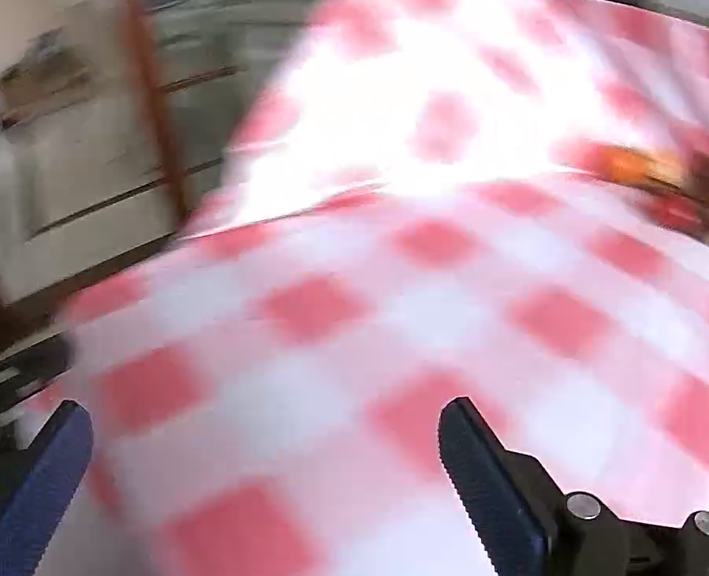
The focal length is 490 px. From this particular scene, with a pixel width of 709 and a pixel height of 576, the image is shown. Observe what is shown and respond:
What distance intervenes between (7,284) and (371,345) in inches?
72.59

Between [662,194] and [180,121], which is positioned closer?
[662,194]

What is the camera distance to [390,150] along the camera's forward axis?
1.381 ft

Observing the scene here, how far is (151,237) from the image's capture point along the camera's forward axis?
1742 millimetres

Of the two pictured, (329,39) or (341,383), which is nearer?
(341,383)

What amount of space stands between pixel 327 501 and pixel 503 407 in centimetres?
10.7

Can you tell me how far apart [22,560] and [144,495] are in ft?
0.56

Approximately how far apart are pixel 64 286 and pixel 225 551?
165.2 cm

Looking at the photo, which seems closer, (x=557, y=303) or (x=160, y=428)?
(x=160, y=428)

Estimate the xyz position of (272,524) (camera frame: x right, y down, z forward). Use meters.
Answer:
(-0.034, 0.110, 0.205)

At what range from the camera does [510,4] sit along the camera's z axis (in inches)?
18.24

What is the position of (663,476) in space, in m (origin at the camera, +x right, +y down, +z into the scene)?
(0.169, 0.098, 0.206)

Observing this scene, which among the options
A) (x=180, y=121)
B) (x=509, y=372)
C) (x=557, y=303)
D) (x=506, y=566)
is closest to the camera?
(x=506, y=566)

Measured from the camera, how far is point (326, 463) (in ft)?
0.76

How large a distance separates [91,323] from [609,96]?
1.898ft

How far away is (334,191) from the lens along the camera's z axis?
1.335ft

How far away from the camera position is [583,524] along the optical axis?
7.1 centimetres

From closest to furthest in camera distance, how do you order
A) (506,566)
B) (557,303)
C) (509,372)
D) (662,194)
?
(506,566)
(509,372)
(557,303)
(662,194)

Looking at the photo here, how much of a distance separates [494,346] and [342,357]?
0.307ft

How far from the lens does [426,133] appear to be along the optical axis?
0.43 metres

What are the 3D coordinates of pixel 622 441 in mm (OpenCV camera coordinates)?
(150, 82, 227)

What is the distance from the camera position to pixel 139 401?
0.26 meters

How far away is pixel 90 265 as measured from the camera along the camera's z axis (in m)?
1.62
